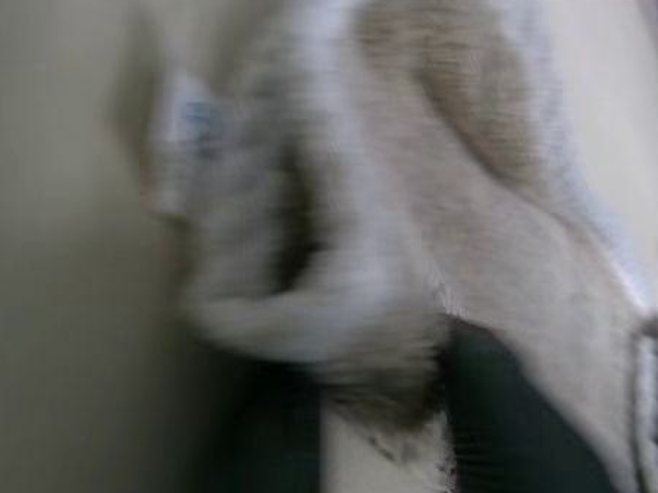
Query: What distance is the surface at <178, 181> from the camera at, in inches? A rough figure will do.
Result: 3 in
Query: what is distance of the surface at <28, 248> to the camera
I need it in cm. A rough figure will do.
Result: 6 cm
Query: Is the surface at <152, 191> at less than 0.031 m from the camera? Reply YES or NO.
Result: NO
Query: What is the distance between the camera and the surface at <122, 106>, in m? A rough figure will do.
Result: 0.07 m
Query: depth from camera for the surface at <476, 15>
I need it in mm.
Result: 120 mm
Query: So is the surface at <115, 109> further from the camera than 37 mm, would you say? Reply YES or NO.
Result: YES
